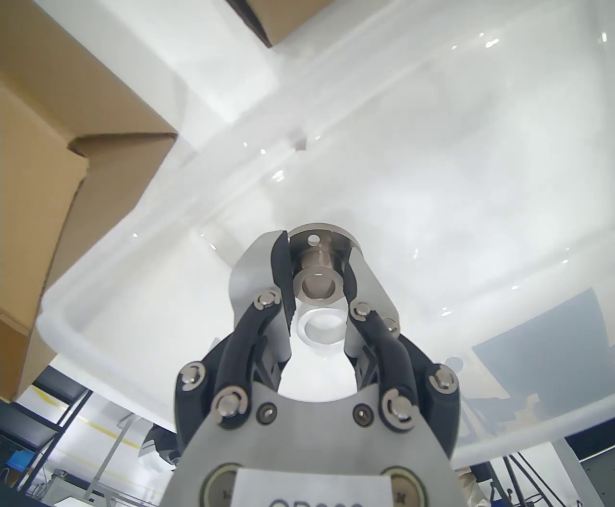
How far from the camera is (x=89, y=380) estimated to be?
29.3 centimetres

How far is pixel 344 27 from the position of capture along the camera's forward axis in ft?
0.349

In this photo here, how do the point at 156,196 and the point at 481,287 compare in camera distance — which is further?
the point at 481,287

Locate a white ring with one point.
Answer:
[323, 329]

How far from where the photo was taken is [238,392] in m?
0.063

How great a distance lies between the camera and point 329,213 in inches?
6.22

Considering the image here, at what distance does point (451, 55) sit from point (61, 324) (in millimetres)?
408

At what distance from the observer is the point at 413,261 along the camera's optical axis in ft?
0.571

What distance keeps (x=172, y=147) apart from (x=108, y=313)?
190 millimetres

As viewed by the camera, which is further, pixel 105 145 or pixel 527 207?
pixel 527 207

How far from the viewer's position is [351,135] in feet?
0.435

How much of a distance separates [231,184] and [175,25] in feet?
0.279

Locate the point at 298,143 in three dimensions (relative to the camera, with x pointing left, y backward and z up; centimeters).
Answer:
(0.3, -13.6, 6.6)

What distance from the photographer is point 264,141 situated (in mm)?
136

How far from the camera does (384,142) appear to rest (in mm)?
134

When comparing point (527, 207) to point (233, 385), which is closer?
point (233, 385)

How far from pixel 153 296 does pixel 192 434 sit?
0.184 metres

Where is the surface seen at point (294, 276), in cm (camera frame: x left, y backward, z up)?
(0.5, -13.7, -1.2)
